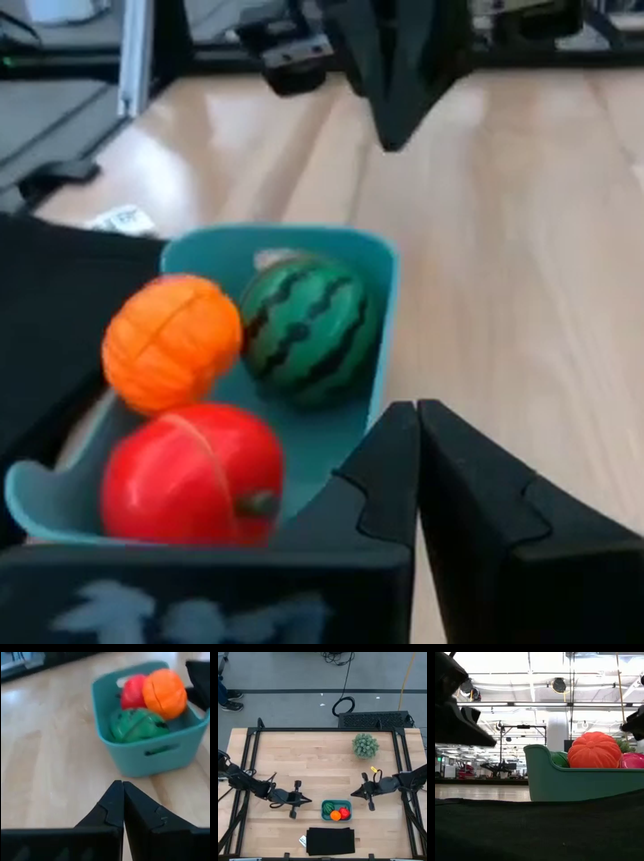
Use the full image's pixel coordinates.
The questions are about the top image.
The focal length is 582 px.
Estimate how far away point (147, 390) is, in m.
0.20
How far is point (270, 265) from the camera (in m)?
0.24
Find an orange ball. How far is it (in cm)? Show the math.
Position in the image: (171, 340)
Opposite edges: (120, 394), (222, 291)
Size in pixels = sqrt((222 - 120)^2 + (394 - 291)^2) = 145 px
Actual size: about 5.1 cm
Distance from the camera = focal length * actual size / size in pixels = 582 * 5.1 / 145 = 20.5 cm
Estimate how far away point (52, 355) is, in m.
0.27
